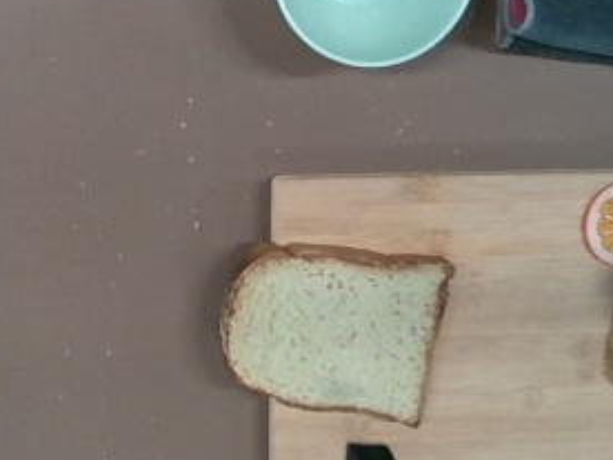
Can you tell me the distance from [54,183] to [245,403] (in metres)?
0.21

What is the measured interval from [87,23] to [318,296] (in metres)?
0.23

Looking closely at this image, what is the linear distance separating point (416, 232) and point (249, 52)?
16.2 cm

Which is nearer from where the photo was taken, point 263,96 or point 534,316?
point 263,96

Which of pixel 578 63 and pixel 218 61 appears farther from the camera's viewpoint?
pixel 578 63

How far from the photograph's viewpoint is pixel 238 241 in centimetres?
59.1

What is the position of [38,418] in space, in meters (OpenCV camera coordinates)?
(-0.189, 0.134, 0.599)

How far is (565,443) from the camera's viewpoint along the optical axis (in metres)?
0.65

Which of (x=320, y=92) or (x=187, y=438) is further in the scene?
(x=187, y=438)

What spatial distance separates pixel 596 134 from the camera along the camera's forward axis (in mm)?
609

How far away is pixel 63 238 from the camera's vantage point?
569mm

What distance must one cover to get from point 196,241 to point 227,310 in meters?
0.05

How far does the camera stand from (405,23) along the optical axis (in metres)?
0.53

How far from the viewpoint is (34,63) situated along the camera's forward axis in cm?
53.5

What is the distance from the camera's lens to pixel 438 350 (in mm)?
619

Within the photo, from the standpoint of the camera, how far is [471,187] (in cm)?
59.0

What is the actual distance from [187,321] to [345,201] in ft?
0.45

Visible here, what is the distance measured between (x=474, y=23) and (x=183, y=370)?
30.6 cm

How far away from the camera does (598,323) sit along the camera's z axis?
629 millimetres

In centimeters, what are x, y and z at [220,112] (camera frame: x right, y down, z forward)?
(-5.7, -7.8, 56.5)

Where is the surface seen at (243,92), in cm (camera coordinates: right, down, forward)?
(-4.2, -9.1, 56.4)
